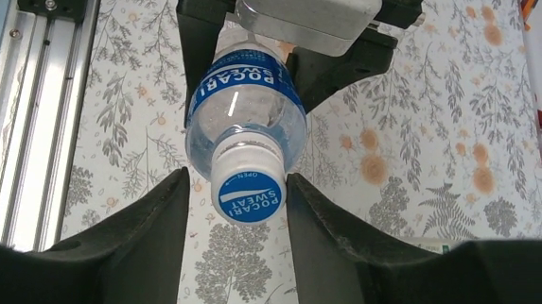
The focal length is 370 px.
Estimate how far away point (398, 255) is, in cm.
6.8
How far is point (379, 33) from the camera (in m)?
0.174
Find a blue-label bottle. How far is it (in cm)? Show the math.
Position in the image: (244, 101)
Edges: (188, 111), (301, 152)
Span in the image = sqrt((301 - 188)^2 + (152 - 111)^2) = 120 px
Physical span: about 6.0 cm
Depth = focal length * physical span / span in the image = 370 * 6.0 / 120 = 18.5 cm
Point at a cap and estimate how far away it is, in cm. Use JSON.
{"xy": [248, 191], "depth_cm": 14.2}
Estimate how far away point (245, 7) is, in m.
0.118
